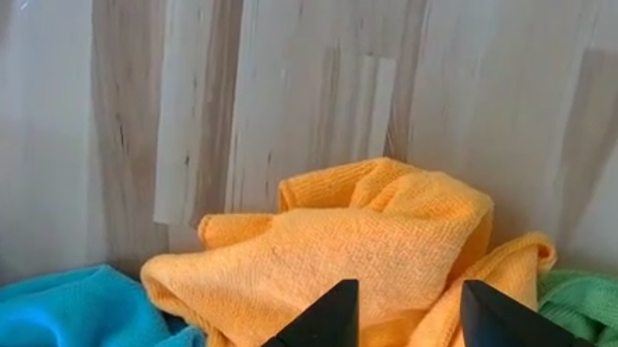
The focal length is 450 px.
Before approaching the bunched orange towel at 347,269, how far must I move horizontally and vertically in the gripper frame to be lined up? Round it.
Move the gripper 2 centimetres to the left and 3 centimetres down.
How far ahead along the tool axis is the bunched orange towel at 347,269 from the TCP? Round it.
Estimated 9 centimetres.
